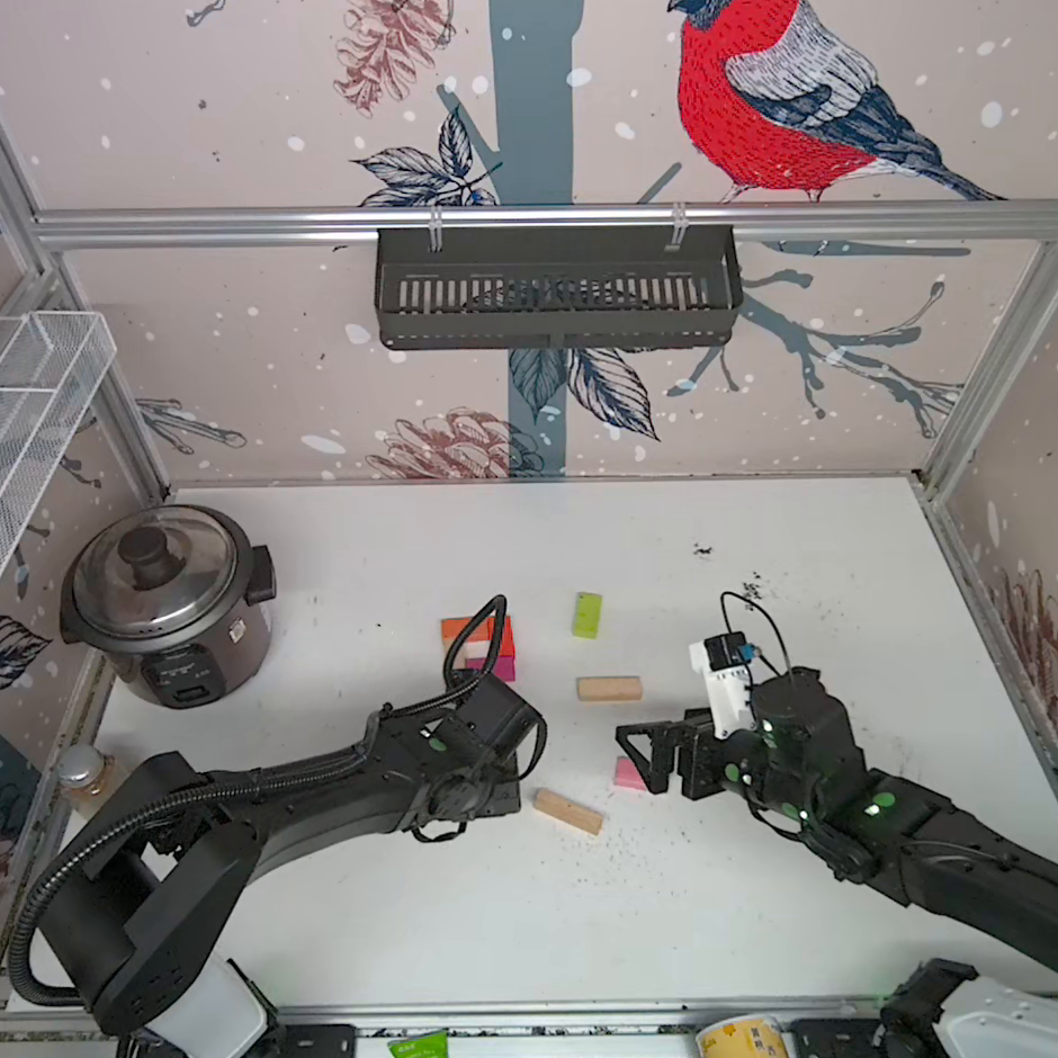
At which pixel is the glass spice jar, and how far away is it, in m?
(79, 764), 0.840 m
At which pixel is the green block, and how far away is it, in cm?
(588, 608), 109.0 cm
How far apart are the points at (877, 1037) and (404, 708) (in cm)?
53.0
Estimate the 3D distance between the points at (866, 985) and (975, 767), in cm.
29.6
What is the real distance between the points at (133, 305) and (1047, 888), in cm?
111.7
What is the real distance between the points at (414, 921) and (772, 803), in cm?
39.0
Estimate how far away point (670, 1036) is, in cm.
78.2
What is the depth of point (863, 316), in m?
1.074
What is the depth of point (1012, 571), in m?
1.090
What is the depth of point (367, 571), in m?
1.143
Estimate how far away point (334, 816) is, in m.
0.543
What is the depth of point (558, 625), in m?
1.065
